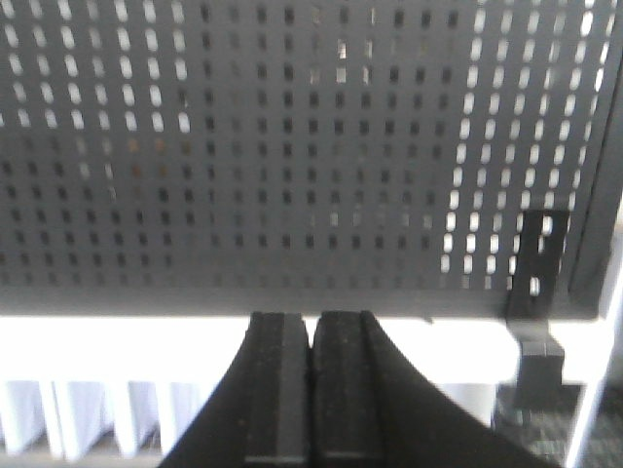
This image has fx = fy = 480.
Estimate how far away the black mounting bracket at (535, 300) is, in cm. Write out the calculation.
Physical span ≈ 14.1 cm
Endpoints: (532, 409), (539, 209)
Apparent span = √((539 - 532)² + (409 - 209)²) = 200 px
Depth = focal length · physical span / apparent span = 480 · 14.1 / 200 = 33.8 cm
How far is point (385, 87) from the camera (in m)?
0.300
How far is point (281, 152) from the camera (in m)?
0.313
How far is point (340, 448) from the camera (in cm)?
6.8
